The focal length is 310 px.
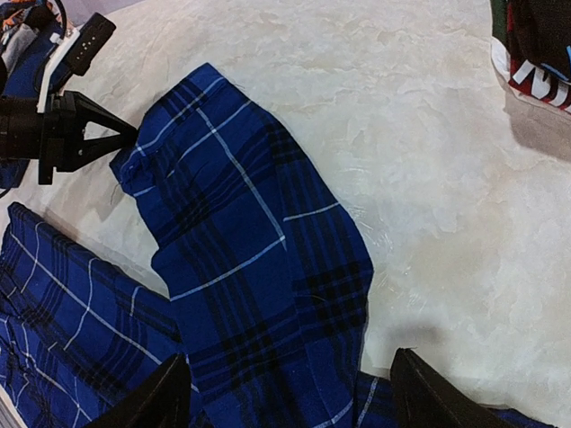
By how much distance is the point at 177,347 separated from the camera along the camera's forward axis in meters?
0.20

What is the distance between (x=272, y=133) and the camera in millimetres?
233

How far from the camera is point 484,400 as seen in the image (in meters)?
0.14

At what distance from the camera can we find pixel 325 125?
0.754 feet

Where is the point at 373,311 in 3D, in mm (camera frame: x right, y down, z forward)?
(56, 62, 183)

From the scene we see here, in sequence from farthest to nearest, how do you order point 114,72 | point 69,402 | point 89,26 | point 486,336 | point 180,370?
point 114,72, point 69,402, point 89,26, point 486,336, point 180,370

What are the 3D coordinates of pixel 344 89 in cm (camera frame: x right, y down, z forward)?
(4.9, -10.2, 23.5)

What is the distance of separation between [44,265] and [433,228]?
0.39 meters

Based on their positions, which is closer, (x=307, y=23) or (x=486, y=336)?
(x=486, y=336)

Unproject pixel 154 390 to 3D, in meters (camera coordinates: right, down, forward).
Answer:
(-0.035, 0.047, 0.068)

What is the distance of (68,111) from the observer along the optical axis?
7.67 inches

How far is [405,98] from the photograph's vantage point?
217mm

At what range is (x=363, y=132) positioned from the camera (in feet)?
0.72

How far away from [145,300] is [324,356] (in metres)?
0.14

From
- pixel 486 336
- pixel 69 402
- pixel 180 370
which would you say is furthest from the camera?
pixel 69 402

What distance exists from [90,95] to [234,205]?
32.2cm

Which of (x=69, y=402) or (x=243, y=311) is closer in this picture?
(x=243, y=311)

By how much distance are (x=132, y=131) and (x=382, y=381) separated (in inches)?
11.96

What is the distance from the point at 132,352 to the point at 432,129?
0.29 meters

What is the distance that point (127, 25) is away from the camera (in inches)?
15.54

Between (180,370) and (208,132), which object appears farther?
(208,132)

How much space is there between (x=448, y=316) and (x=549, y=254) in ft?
0.29

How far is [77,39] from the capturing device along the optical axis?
0.18 meters
